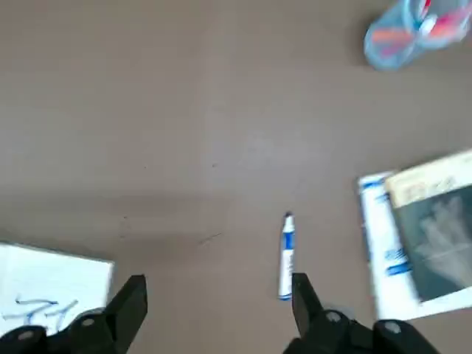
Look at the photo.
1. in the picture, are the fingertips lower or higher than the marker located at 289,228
lower
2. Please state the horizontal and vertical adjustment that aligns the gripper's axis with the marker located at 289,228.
right by 3.6 in, down by 2.3 in
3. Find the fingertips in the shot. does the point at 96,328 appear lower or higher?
lower
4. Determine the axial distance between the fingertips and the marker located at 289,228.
approximately 11.5 in
